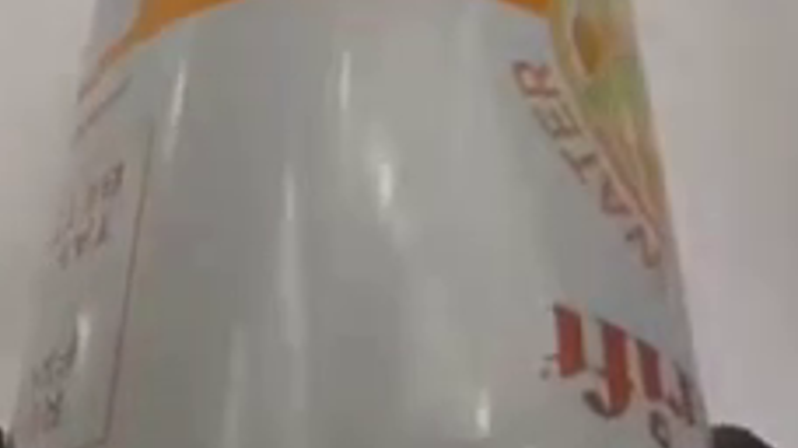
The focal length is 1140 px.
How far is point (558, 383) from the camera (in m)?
0.089
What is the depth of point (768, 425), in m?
0.275
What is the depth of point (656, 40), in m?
0.268
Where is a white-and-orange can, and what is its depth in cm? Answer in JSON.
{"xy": [358, 281], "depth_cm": 9.0}
